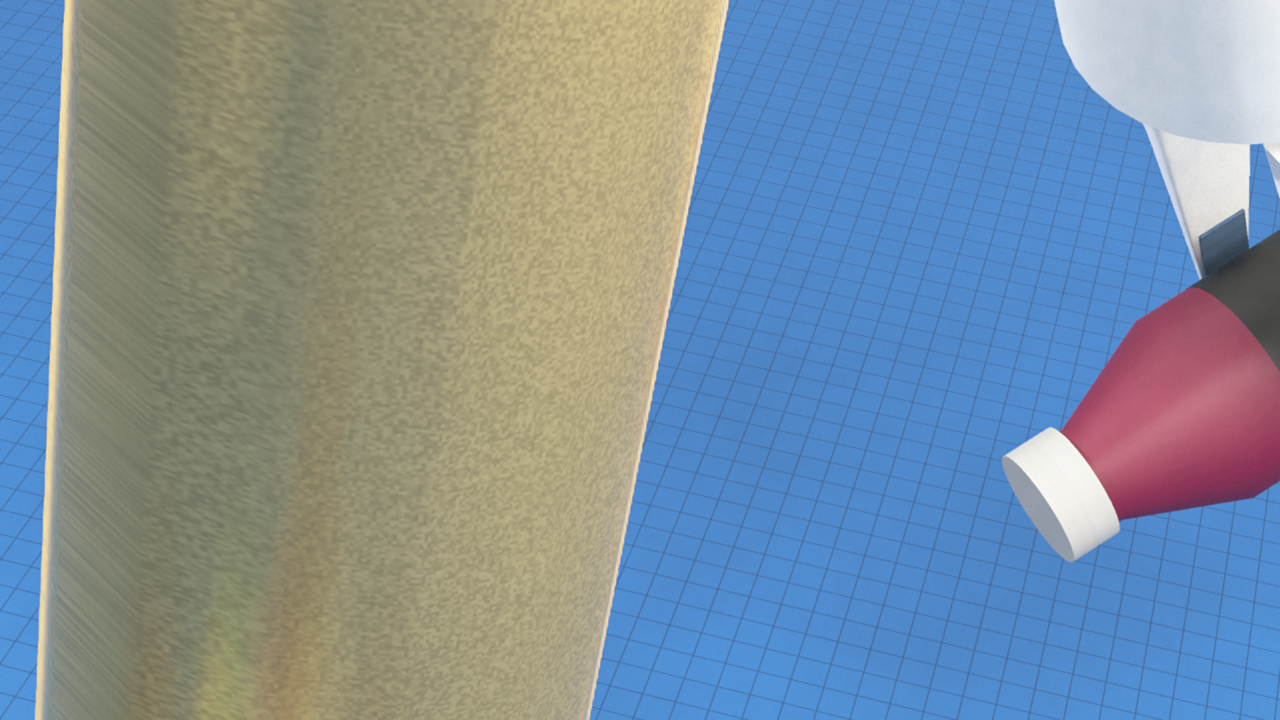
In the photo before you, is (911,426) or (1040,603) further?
(911,426)

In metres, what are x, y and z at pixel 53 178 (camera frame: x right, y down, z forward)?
(-0.256, -0.079, 1.087)

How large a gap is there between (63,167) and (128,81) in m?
0.029

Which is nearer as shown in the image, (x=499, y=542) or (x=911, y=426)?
(x=499, y=542)

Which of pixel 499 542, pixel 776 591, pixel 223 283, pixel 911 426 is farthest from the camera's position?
pixel 911 426

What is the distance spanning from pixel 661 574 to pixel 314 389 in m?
0.657

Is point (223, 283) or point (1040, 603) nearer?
point (223, 283)

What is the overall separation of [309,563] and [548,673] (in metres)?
0.039

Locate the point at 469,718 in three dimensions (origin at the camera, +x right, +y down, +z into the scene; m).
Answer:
(-0.020, 0.043, 0.296)

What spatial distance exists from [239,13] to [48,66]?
3.109 ft

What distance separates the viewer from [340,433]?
0.267 meters

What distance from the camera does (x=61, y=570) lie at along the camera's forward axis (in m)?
0.298

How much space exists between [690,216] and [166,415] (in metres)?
0.829

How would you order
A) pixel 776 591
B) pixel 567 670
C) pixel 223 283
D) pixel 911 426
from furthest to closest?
pixel 911 426 > pixel 776 591 > pixel 567 670 > pixel 223 283

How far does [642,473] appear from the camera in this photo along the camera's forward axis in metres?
0.959

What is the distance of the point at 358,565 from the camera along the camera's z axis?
0.277 metres

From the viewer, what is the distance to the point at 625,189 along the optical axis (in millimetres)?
265

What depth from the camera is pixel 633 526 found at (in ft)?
3.067

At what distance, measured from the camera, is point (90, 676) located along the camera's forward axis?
30.0 centimetres

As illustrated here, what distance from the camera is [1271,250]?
1.945 feet

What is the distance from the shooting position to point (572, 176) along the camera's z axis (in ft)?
0.847

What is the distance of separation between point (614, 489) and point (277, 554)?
0.043m

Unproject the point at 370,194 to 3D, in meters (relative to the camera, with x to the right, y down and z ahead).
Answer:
(-0.027, -0.017, 0.252)
